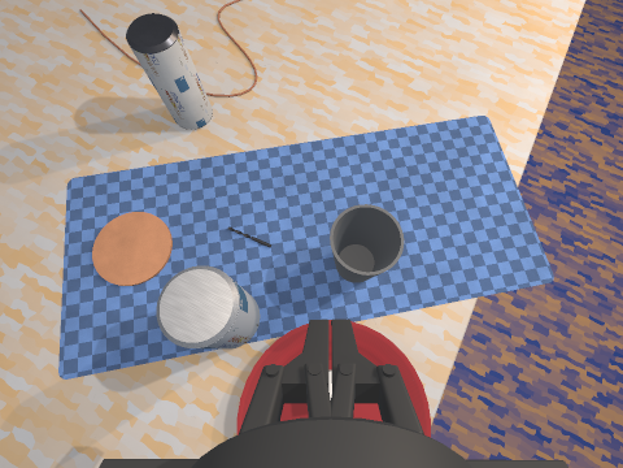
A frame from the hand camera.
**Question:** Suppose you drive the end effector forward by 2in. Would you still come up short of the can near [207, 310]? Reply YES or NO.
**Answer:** YES

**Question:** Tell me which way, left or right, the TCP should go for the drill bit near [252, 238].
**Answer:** The drill bit near [252, 238]? left.

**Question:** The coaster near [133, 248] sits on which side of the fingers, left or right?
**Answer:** Confirmed: left.

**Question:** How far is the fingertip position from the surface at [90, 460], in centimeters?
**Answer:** 36cm in a straight line.

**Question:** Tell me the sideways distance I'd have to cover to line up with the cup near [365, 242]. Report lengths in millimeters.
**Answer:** About 44mm right.

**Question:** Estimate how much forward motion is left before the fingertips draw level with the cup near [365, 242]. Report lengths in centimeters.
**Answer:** Still 24cm.

